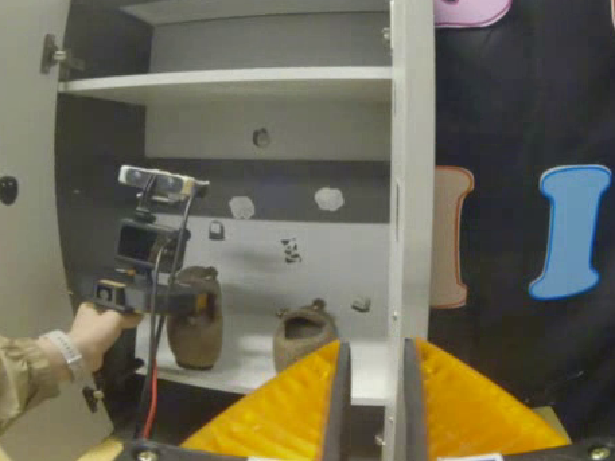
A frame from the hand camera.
The distance from the camera to point x=253, y=274 is 82.5 cm.
Point x=315, y=413 has a depth from the camera of 11.0 cm.
From the lens, point x=533, y=270 is about 70.7 cm away.
Point x=189, y=135 is at a depth of 79.0 cm.
Of point x=382, y=153 and point x=186, y=342, the more distant from the viewpoint is point x=382, y=153.
The distance of point x=189, y=135 from point x=315, y=413 is about 76.3 cm.
The distance of point x=533, y=270 from point x=164, y=10 is about 84.5 cm.
